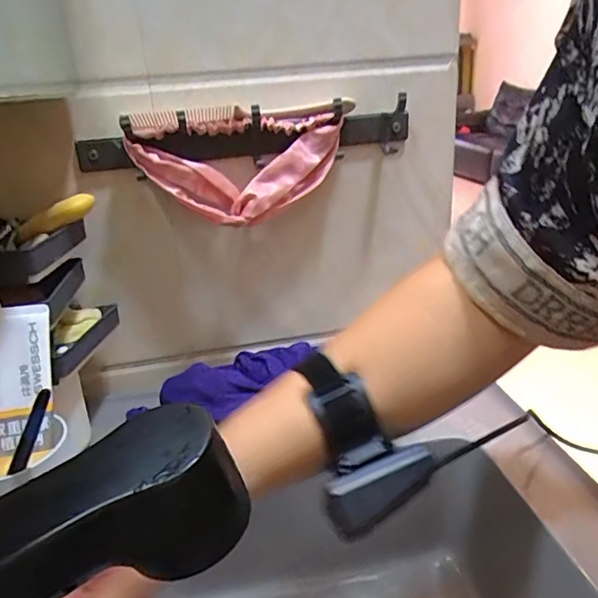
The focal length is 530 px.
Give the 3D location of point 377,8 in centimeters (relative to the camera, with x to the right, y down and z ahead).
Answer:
(7.5, -27.9, 50.8)

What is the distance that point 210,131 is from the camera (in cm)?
50.9

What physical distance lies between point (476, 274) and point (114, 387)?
1.483 feet

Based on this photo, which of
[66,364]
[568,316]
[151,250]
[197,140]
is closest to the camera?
[568,316]

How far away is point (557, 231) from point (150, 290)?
17.32 inches

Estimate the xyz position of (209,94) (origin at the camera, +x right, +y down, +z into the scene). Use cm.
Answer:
(-8.6, -19.7, 51.0)

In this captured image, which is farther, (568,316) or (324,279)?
(324,279)

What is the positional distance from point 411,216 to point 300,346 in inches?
7.88

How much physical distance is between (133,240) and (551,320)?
0.424 metres

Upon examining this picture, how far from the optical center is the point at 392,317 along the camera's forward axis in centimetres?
33.4

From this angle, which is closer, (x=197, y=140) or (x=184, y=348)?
(x=197, y=140)

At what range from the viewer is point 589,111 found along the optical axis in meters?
0.230

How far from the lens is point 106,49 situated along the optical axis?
58.3 centimetres

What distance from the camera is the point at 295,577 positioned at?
516mm

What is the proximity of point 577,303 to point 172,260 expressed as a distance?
424 mm

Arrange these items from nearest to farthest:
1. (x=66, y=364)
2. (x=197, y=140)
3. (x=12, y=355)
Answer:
(x=12, y=355)
(x=66, y=364)
(x=197, y=140)

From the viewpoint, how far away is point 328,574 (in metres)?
0.520

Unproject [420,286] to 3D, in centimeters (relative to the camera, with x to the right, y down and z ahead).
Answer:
(7.8, -0.8, 33.9)

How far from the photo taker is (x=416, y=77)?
0.548m

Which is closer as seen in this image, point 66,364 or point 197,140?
point 66,364

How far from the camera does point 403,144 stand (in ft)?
1.887

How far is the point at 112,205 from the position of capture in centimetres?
54.1

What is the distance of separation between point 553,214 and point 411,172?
1.106 ft
